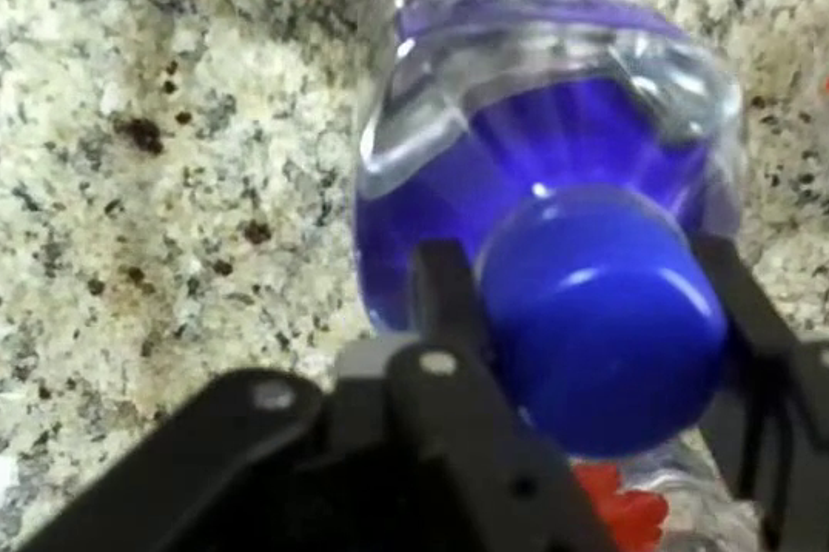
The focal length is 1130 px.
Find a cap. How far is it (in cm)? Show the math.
Position in the image: (606, 316)
Edge pixels: (539, 199), (660, 441)
Size in the image = √((660 - 539)² + (441 - 199)²) = 271 px
Actual size ≈ 3.4 cm
Depth = focal length × actual size / size in the image = 1130 × 3.4 / 271 = 14.2 cm
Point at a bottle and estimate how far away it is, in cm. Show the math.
Position in the image: (550, 150)
Edge pixels: (357, 173), (736, 209)
Size in the image = √((736 - 357)² + (209 - 173)²) = 381 px
Actual size ≈ 6.0 cm
Depth = focal length × actual size / size in the image = 1130 × 6.0 / 381 = 17.8 cm
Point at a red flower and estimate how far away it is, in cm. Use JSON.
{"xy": [634, 509], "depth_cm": 30.7}
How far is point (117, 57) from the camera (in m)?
0.31
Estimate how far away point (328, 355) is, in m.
0.34
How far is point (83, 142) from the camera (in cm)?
31.3
